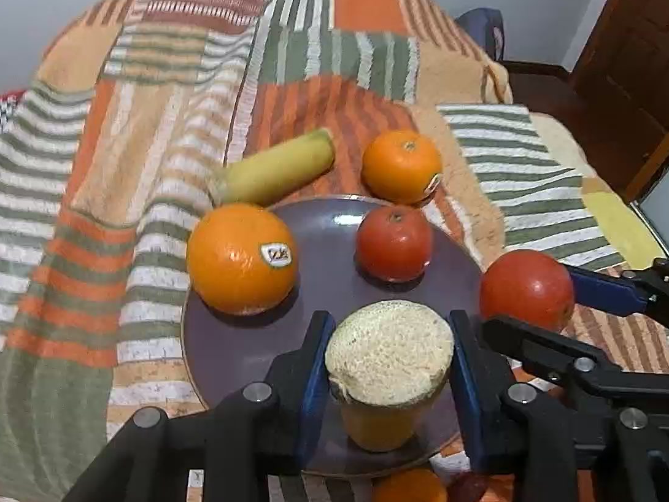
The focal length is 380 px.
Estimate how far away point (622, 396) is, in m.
0.10
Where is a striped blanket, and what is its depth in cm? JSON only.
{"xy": [269, 38], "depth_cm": 40.1}
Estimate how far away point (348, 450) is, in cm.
16.7
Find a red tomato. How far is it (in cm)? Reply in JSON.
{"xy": [392, 235], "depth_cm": 22.6}
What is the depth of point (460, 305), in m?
0.24
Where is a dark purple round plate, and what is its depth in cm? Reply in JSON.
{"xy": [229, 351], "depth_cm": 19.4}
